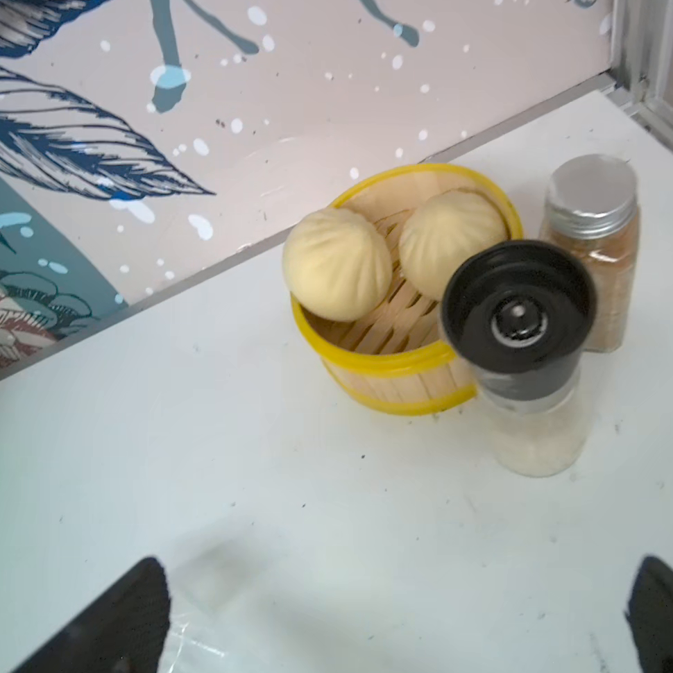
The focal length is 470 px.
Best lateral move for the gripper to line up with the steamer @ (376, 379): left.
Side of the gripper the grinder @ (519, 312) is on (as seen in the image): right
